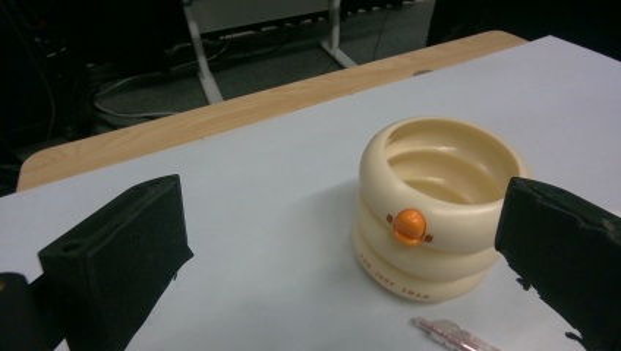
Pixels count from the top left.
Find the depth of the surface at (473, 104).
Around 40.1 cm.
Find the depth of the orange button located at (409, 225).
Around 16.8 cm.
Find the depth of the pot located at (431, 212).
Around 16.4 cm.
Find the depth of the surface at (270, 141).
Around 35.7 cm.
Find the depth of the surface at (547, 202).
Around 7.4 cm.
